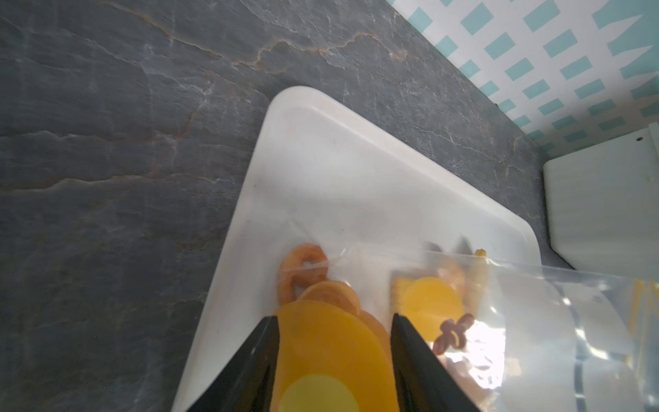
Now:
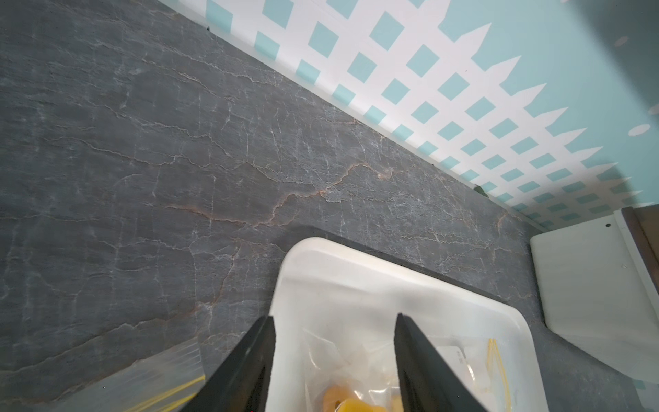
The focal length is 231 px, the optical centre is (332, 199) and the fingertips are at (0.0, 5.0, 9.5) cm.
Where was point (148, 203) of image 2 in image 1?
out of view
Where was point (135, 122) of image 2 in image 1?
out of view
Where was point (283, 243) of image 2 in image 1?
[271, 92]
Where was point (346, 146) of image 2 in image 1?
[353, 8]
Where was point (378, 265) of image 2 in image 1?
[388, 145]
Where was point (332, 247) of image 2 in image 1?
[331, 106]
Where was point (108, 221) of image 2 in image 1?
out of view
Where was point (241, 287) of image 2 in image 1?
[215, 129]
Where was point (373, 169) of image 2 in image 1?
[385, 45]
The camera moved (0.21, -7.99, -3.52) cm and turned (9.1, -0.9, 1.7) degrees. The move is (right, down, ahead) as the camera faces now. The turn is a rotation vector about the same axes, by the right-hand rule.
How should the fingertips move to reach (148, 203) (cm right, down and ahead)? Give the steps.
Match in image 1: out of view, so can't triangulate
Depth by eye ≈ 17.0 cm
Right of the camera = (x - centre x) · depth / focal length = (148 - 332) · 17.0 / 231 = -13.5 cm
Down from the camera = (y - centre y) · depth / focal length = (203 - 199) · 17.0 / 231 = 0.3 cm
Offset = (right, down, depth) - fingertips = (-13.5, 0.3, 17.0) - (0.0, 5.0, 9.5) = (-13.5, -4.7, 7.5) cm
Between the fingers? no
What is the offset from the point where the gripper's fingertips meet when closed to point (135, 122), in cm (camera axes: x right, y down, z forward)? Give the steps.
Match in image 1: out of view, so can't triangulate
Depth by eye ≈ 18.4 cm
Right of the camera ≈ -15.8 cm
Down from the camera ≈ -5.8 cm
Offset = (right, down, depth) - fingertips = (-15.8, -5.8, 18.4) - (0.0, 5.0, 9.5) = (-15.8, -10.8, 8.9) cm
Between the fingers? no
